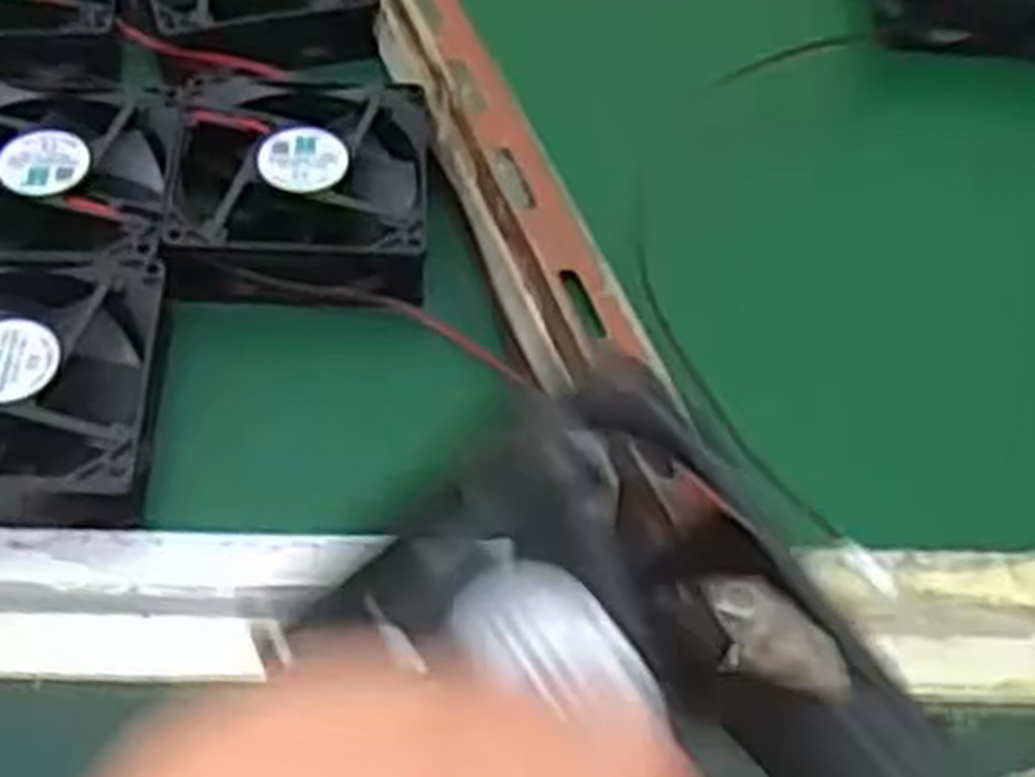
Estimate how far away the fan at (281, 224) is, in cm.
44.9
